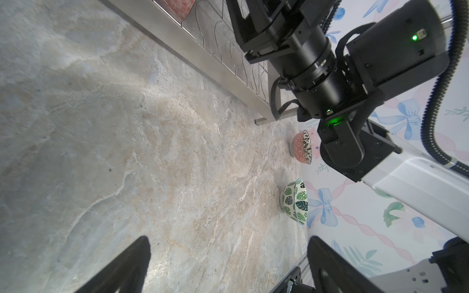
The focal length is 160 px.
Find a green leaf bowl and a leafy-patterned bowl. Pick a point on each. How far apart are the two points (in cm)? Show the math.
Green leaf bowl: at (294, 201), depth ≈ 43.0 cm
Leafy-patterned bowl: at (300, 147), depth ≈ 55.0 cm
Offset in the image plane ≈ 15.1 cm
Depth offset = 55.0 − 43.0 = 12.0 cm
Total distance = √(offset in the image plane² + depth offset²) = √(15.1² + 12.0²) = 19.3 cm
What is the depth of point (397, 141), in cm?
20.8
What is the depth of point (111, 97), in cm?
17.2
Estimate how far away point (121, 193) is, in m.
0.170
